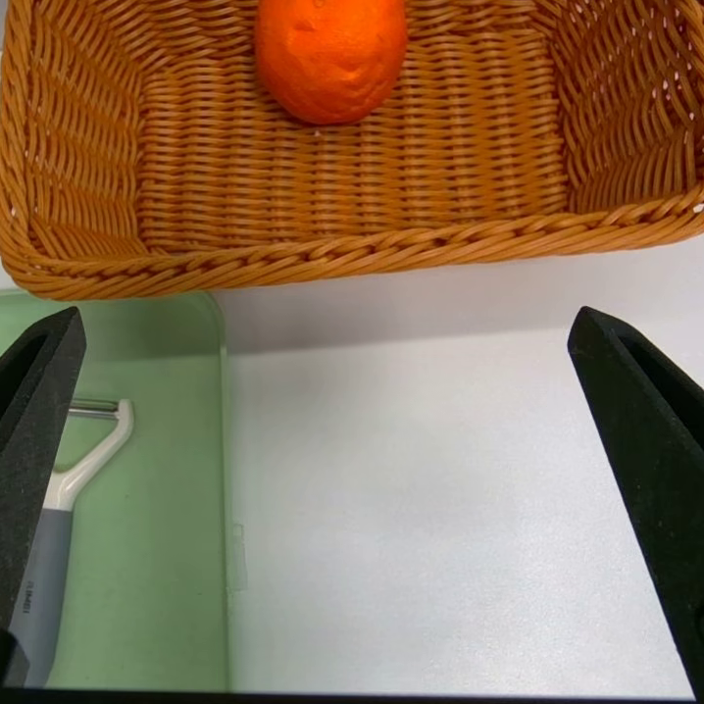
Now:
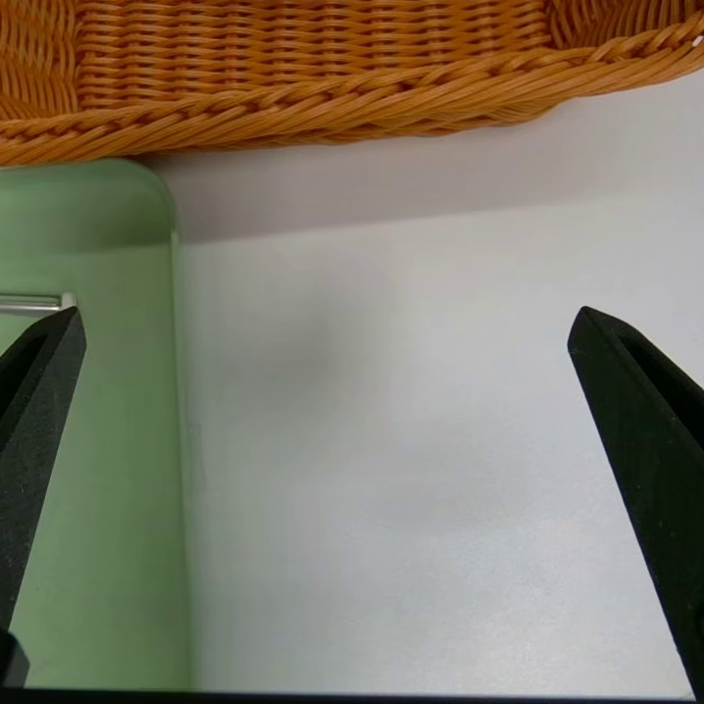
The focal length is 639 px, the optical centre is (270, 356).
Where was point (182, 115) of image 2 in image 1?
[242, 262]
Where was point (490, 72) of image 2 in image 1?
[515, 232]
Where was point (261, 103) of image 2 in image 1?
[312, 254]
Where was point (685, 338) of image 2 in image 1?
hidden
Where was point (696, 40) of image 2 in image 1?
[698, 207]
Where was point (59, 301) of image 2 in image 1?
[116, 406]
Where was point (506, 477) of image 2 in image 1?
[533, 586]
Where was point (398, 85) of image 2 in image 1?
[434, 241]
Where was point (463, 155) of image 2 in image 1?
[490, 279]
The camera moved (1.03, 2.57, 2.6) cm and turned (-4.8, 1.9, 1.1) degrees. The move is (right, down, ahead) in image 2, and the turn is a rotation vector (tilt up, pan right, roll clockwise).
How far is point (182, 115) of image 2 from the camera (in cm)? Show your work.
In image 1: (242, 262)
Lens distortion: small
With the camera's turn undone = (242, 262) rotated by (4.8, -1.9, -1.1) degrees = (218, 207)
Parallax in y = 207 − 115 = 92 px
Pixels from centre = 207 − 356 = -149 px
Depth = (focal length × move down − pixels from centre × move ahead) ÷ parallax = (639 × 2.57 − (-149) × 2.6) ÷ 92 = (1642.23 − (-387.4)) ÷ 92 = 2029.63 ÷ 92 = 22.1 cm
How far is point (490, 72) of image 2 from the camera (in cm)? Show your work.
In image 1: (515, 232)
Lens distortion: small
With the camera's turn undone = (515, 232) rotated by (4.8, -1.9, -1.1) degrees = (493, 173)
Parallax in y = 173 − 72 = 101 px
Pixels from centre = 173 − 356 = -183 px
Depth = (focal length × move down − pixels from centre × move ahead) ÷ parallax = (639 × 2.57 − (-183) × 2.6) ÷ 101 = (1642.23 − (-475.8)) ÷ 101 = 2118.03 ÷ 101 = 21.0 cm
